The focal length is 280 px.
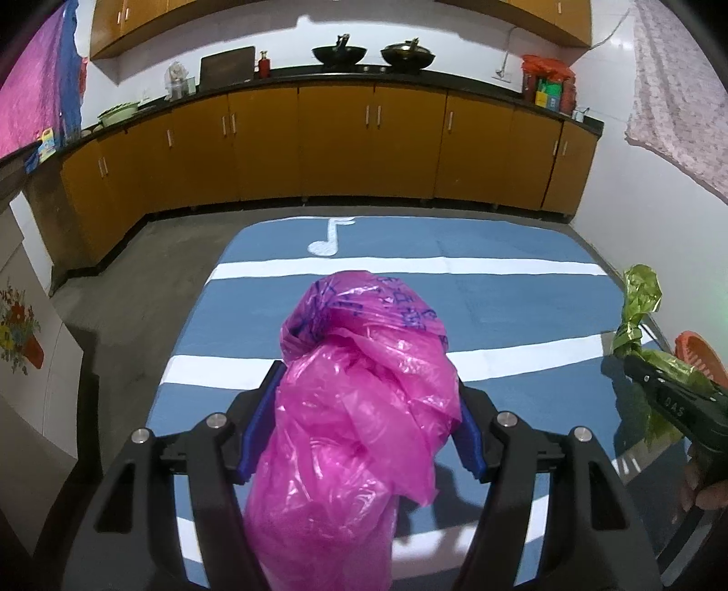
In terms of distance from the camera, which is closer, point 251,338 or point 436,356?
point 436,356

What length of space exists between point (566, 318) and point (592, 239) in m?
1.870

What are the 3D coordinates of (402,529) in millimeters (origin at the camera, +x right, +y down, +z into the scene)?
(22, 129, 115)

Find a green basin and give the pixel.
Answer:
[118, 114]

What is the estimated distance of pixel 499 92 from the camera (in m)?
1.452

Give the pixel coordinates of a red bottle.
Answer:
(264, 64)

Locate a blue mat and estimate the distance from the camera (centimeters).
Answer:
(255, 318), 23.2 centimeters

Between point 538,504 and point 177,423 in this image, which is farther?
point 177,423

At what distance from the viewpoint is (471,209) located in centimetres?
159.1

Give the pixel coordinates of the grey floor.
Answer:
(114, 291)

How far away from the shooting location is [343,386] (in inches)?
3.10

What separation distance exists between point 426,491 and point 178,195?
73.00 inches

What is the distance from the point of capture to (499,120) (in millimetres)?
1181

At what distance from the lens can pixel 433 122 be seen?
1.217 metres

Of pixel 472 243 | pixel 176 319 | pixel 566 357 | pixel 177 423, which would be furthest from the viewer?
pixel 176 319

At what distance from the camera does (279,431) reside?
77 mm

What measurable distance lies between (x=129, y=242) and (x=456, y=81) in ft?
7.910

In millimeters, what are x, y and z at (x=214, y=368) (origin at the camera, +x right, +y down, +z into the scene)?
(-115, 54, 190)

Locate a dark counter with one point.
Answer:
[410, 73]

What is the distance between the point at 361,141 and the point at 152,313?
1.268 meters

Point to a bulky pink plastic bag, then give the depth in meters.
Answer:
(364, 400), 0.075 meters

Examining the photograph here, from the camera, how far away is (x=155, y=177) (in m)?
1.239

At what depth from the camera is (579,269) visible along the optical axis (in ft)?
1.021
